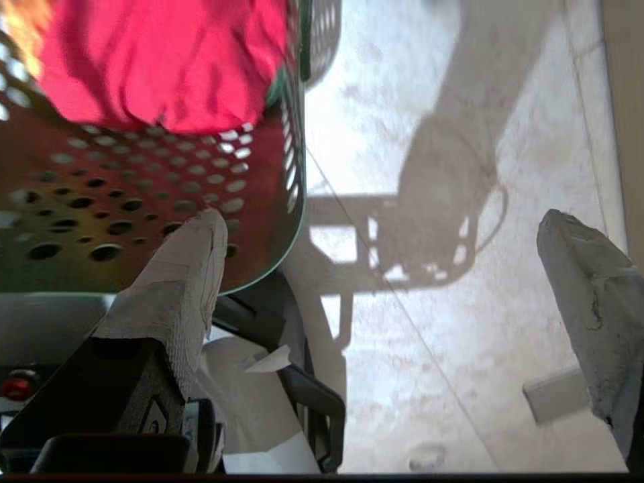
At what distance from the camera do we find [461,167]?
55.5 cm

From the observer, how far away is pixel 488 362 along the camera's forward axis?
2.460 ft

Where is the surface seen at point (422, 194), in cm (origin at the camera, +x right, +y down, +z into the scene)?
(13.5, -6.3, 57.1)

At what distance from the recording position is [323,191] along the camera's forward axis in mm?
586

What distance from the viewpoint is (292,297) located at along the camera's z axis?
63.8cm

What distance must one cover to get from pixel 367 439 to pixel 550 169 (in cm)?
59.5

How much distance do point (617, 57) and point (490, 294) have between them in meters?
0.360

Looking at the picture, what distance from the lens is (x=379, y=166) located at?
1.814 ft

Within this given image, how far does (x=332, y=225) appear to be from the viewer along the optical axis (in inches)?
23.92

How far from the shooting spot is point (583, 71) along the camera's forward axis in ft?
1.701

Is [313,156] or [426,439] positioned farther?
[426,439]

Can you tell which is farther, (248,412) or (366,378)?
(366,378)

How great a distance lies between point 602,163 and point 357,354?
1.548ft

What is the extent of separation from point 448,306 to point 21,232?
0.556m

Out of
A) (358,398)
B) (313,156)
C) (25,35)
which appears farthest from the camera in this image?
(358,398)

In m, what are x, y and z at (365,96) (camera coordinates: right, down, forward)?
(0.053, -0.174, 0.517)

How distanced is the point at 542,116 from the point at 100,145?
0.513 m

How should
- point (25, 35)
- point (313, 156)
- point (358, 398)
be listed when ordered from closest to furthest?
point (25, 35) < point (313, 156) < point (358, 398)

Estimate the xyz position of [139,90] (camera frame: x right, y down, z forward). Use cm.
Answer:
(-16.3, -13.5, 39.6)

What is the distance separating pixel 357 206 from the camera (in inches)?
22.94

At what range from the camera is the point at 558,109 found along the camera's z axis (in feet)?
1.773

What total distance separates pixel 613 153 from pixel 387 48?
1.169ft
